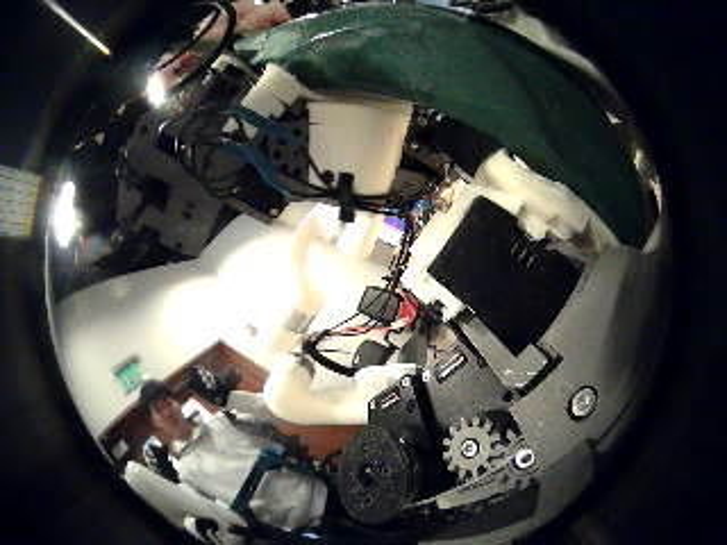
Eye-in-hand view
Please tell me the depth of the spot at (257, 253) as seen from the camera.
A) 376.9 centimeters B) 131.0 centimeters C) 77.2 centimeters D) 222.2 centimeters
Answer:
D
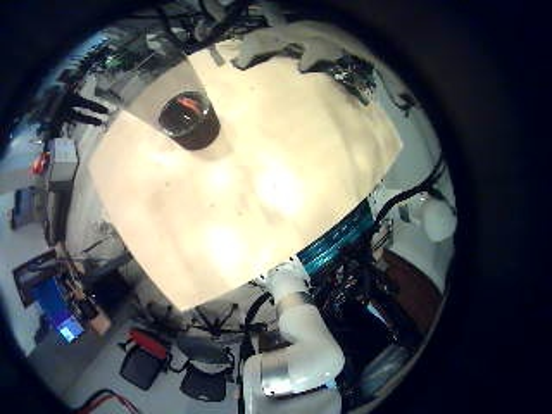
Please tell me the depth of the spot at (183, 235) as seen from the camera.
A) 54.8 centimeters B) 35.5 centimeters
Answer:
B
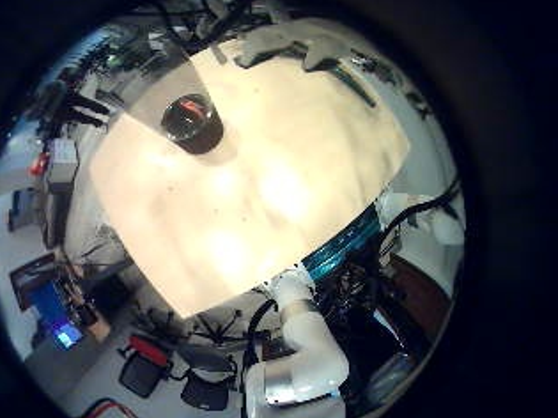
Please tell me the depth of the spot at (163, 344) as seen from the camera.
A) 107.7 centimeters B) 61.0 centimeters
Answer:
B
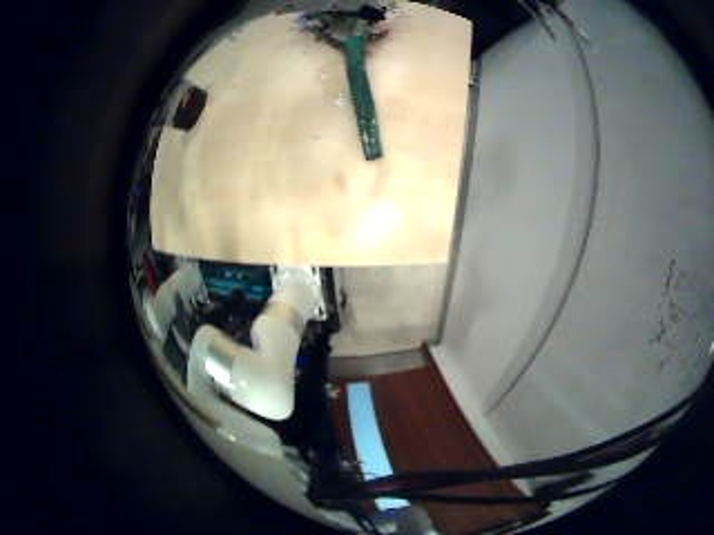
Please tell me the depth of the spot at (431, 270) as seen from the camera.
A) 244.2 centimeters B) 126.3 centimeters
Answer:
B
